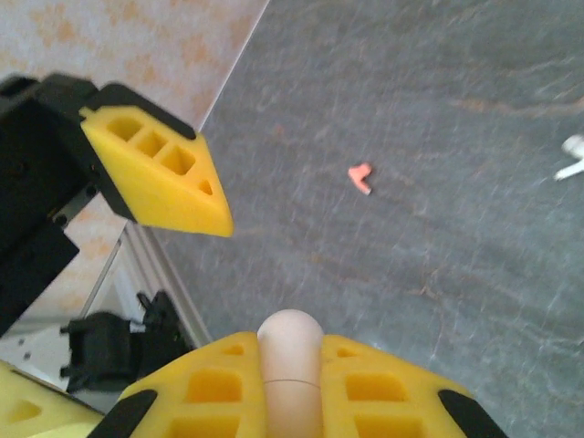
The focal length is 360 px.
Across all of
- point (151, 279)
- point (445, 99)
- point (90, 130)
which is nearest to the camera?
point (90, 130)

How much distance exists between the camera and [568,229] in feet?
0.795

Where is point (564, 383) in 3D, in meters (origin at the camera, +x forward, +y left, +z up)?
(0.228, -0.173, -0.108)

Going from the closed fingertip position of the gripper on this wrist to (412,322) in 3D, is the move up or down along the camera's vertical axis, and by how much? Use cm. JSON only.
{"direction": "down", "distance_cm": 5.5}

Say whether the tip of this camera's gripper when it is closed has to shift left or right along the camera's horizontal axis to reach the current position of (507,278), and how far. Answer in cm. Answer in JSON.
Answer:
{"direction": "right", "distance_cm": 15.6}

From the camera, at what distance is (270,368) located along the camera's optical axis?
0.074m

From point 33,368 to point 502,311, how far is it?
19.20 inches

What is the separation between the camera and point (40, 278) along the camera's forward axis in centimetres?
15.2

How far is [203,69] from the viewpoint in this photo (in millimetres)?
630

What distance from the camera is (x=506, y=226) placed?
0.879ft

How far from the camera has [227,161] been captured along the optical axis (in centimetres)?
52.5

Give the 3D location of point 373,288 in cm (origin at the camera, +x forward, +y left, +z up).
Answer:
(33.0, -7.2, -6.7)

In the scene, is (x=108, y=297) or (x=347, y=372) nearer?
(x=347, y=372)

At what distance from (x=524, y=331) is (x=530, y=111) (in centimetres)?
16.5

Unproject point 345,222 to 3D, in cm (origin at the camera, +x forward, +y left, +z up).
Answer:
(36.6, -5.1, -0.6)

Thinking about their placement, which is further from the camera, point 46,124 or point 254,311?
point 254,311

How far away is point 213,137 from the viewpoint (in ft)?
1.855

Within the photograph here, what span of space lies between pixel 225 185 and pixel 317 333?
1.463 ft

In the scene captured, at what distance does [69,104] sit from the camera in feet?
0.408

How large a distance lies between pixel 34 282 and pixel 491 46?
1.187ft

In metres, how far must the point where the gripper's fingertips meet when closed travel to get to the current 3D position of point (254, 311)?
0.347

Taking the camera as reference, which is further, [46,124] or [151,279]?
[151,279]

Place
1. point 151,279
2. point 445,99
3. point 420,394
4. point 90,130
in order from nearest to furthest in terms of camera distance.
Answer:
point 420,394
point 90,130
point 445,99
point 151,279

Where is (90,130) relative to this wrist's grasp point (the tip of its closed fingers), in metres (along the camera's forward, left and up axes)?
(0.028, 0.071, 0.064)

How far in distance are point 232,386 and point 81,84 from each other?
0.123 meters

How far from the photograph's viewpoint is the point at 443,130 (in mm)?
316

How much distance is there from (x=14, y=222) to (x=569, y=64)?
355 mm
